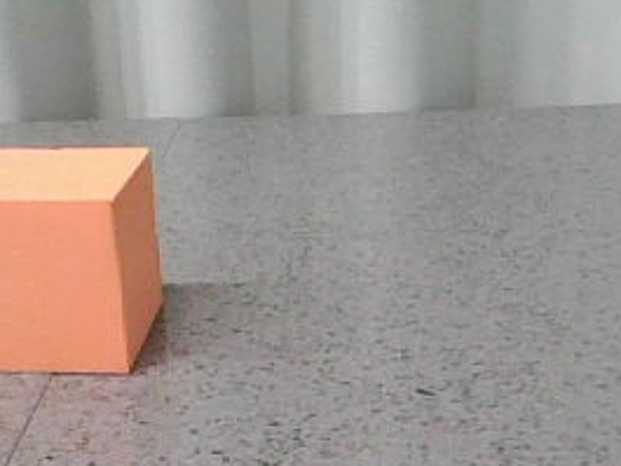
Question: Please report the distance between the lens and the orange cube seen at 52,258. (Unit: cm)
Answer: Roughly 37.2 centimeters from the viewpoint.

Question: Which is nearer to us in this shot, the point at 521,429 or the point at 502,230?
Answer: The point at 521,429, by the look of it.

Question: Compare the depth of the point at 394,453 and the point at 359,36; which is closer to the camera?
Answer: Looks like the point at 394,453.

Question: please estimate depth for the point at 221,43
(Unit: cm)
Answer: About 69.9 centimeters from the camera.

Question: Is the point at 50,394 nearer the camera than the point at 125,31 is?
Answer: yes

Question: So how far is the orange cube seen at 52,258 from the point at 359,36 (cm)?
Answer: Straight line: 35.7 centimeters.

